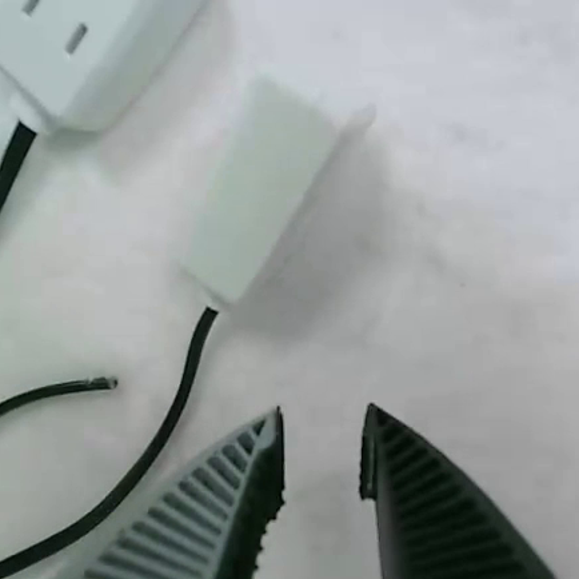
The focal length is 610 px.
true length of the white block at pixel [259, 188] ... 4.7 centimeters
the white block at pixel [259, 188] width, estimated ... 2.0 centimeters
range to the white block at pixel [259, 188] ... 13.4 centimeters
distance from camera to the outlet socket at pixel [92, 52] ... 13.7 centimeters
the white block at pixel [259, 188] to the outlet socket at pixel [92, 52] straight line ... 4.9 centimeters
